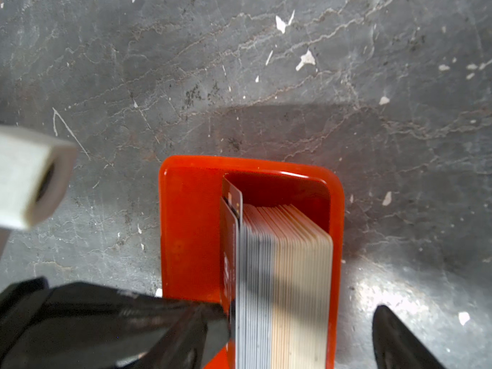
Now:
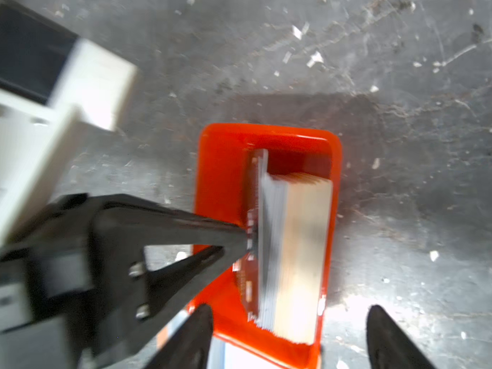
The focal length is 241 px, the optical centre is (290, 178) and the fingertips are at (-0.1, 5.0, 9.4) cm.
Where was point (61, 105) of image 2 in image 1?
out of view
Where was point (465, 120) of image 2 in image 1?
out of view
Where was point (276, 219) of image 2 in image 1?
[261, 289]
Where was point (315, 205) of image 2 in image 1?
[311, 269]
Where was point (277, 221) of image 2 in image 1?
[262, 292]
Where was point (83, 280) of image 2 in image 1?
out of view
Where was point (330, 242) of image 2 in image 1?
[334, 311]
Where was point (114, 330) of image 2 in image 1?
out of view
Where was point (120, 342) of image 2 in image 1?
out of view
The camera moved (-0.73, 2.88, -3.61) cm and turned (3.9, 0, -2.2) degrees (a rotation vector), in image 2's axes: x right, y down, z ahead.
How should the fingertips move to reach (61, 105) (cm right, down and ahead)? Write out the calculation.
Same point in image 1: out of view, so can't triangulate
Estimated depth ≈ 9.8 cm
Right of the camera ≈ -9.4 cm
Down from the camera ≈ -2.8 cm
From the fingertips = (right, down, depth) - fingertips = (-9.4, -2.8, 9.8) - (-0.1, 5.0, 9.4) = (-9.3, -7.8, 0.4) cm
Would closing now pinch that exact spot? no
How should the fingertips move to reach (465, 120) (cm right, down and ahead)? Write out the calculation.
Same point in image 1: out of view, so can't triangulate
Estimated depth ≈ 13.7 cm
Right of the camera ≈ 10.0 cm
Down from the camera ≈ -3.1 cm
From the fingertips = (right, down, depth) - fingertips = (10.0, -3.1, 13.7) - (-0.1, 5.0, 9.4) = (10.1, -8.1, 4.3) cm
Would closing now pinch that exact spot? no
